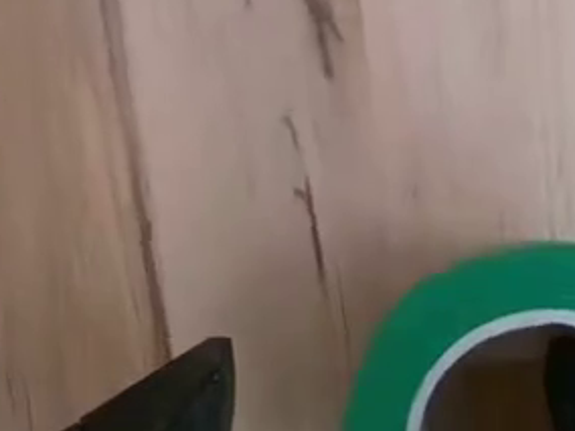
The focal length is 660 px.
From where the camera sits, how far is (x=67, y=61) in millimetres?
142

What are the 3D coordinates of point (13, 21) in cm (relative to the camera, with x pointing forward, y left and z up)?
(14.5, 5.8, 4.1)

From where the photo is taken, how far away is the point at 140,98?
138mm

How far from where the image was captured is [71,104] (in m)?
0.141

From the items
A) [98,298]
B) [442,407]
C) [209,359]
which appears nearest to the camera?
[209,359]

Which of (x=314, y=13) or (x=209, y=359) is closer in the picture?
(x=209, y=359)

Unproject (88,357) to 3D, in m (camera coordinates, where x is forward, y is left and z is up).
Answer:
(0.138, 0.041, -0.030)

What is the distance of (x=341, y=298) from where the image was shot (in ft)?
0.415

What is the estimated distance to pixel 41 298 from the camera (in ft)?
0.463

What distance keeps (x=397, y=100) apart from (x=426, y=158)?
1.3 centimetres

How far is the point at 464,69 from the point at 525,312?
55mm

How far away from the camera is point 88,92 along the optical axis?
5.53 inches

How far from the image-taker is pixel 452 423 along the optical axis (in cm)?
11.6

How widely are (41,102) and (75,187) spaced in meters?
0.020

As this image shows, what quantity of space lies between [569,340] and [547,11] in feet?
0.202

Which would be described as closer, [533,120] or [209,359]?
[209,359]

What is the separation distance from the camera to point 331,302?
0.417 ft
